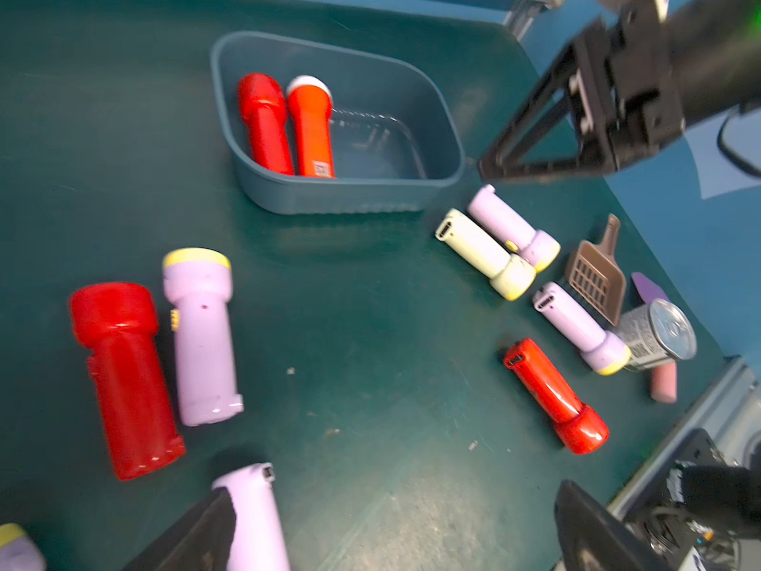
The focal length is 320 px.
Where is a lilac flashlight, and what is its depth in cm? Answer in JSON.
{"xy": [195, 270], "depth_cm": 22.8}
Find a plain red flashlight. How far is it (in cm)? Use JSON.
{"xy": [582, 430], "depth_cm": 31.8}
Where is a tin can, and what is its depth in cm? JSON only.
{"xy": [655, 332], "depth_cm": 37.1}
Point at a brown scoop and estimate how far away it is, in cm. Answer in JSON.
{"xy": [594, 274], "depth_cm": 45.6}
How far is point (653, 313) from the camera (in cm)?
38.0
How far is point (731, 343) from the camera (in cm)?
51.0
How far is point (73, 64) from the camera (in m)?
0.29
